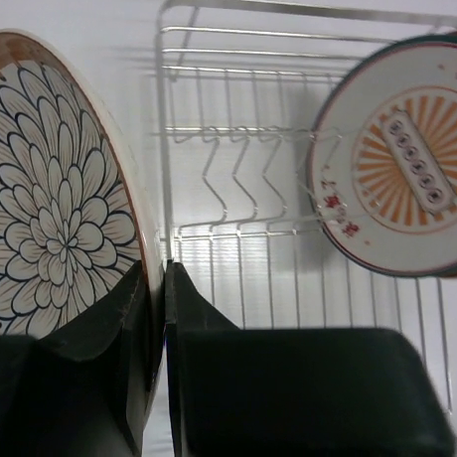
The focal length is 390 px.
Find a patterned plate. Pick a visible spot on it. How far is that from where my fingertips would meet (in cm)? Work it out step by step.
Where the fingertips would meet: pixel (157, 267), depth: about 14.9 cm
Patterned plate: pixel (400, 156), depth: about 34.0 cm
Ahead = object depth - fingertip depth = 34.0 - 14.9 = 19.1 cm
Right of the fingertips: about 20.5 cm
Down from the fingertips: about -7.4 cm
Distance = sqrt(ahead^2 + right^2 + down^2) = sqrt(19.1^2 + 20.5^2 + (-7.4)^2) = 29.0 cm
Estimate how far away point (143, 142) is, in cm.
39.6
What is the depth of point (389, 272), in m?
0.336
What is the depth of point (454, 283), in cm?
46.5
